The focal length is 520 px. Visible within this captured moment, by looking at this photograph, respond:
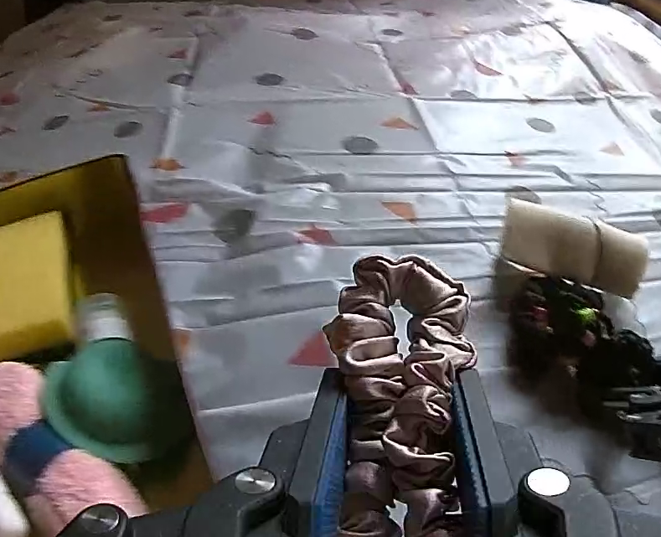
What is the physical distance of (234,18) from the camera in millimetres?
630

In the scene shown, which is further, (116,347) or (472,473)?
(116,347)

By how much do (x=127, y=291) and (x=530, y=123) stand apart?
0.41 m

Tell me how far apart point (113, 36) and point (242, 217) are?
1.511 ft

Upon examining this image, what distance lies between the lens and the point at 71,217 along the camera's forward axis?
0.34 metres

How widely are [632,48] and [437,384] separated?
699mm

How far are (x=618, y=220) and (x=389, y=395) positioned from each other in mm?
360

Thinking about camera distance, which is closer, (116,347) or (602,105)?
(116,347)

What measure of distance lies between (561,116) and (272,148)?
315mm

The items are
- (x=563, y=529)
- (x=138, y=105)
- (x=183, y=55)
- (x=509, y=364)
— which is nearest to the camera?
(x=563, y=529)

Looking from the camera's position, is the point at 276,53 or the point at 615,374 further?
the point at 276,53

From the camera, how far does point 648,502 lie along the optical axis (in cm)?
20.9

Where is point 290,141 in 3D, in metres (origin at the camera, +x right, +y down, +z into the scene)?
(-0.037, -0.111, 0.443)

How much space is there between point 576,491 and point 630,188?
43.2cm

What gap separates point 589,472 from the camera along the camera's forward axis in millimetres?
225

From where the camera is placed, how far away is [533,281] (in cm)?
28.2

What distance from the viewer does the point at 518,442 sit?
8.5cm

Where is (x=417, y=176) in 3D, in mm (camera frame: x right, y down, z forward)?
(70, -75, 409)

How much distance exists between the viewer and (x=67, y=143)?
44.6cm

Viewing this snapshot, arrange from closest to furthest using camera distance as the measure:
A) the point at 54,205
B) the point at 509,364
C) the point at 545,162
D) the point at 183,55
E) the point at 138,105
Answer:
1. the point at 509,364
2. the point at 54,205
3. the point at 545,162
4. the point at 138,105
5. the point at 183,55

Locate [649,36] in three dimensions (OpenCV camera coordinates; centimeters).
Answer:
(50.4, -37.5, 65.1)

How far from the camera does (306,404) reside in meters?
0.26

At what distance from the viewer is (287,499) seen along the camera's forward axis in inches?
2.94
